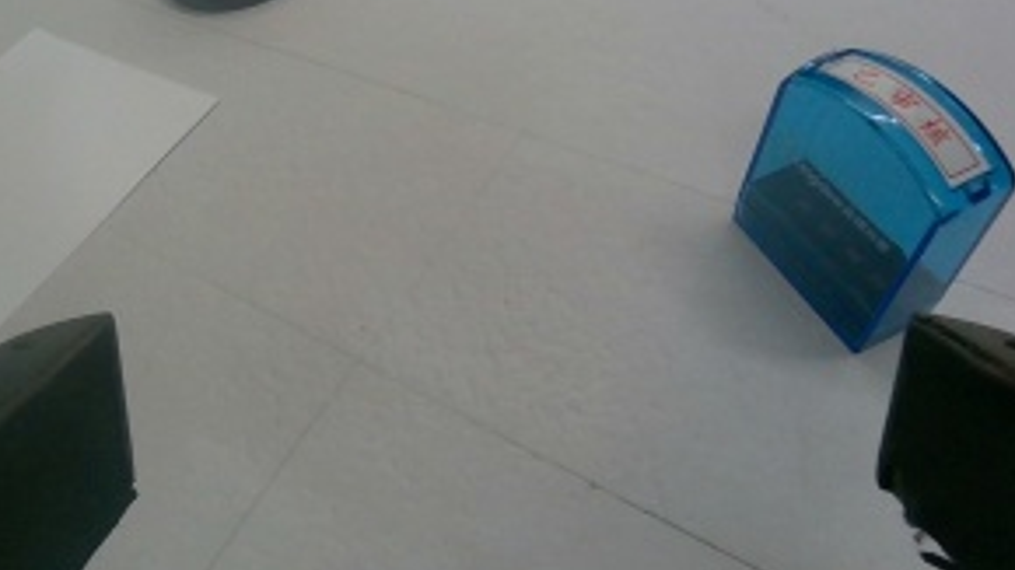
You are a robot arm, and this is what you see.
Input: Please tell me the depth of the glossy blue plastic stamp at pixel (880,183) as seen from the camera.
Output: around 15.4 centimetres
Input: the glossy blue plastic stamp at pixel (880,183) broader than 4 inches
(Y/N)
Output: N
